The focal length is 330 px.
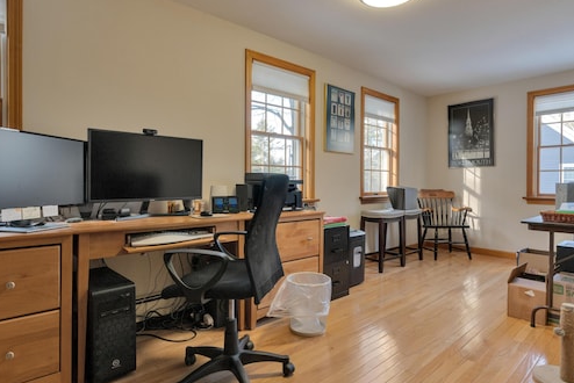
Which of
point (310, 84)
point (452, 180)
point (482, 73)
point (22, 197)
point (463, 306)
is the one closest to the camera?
point (22, 197)

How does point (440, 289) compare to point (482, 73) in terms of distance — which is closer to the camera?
point (440, 289)

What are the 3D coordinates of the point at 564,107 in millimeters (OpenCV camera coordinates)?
(3608, -1102, 4311)

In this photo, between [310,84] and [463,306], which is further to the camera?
[310,84]

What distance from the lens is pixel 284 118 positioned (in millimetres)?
3570

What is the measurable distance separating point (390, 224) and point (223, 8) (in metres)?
3.62

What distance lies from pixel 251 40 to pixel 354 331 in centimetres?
272

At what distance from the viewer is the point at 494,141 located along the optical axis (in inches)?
192

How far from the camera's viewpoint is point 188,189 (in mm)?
2504

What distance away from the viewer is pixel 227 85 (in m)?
2.98

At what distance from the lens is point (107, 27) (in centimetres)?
233

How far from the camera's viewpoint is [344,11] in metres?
2.78

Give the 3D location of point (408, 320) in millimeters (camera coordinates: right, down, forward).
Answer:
(948, 1011, 2615)

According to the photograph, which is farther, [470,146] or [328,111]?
[470,146]

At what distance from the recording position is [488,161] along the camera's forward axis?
4.94m

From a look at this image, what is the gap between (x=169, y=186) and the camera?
2.40 m

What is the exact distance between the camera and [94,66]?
2275 millimetres

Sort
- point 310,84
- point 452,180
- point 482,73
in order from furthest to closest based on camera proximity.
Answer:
point 452,180, point 482,73, point 310,84

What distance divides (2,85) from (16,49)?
0.78ft

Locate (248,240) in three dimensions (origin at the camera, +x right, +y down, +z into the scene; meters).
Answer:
(-0.19, 0.24, 1.60)

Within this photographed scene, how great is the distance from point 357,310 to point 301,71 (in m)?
2.49

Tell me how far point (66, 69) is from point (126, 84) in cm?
37

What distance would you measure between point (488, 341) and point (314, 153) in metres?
2.33
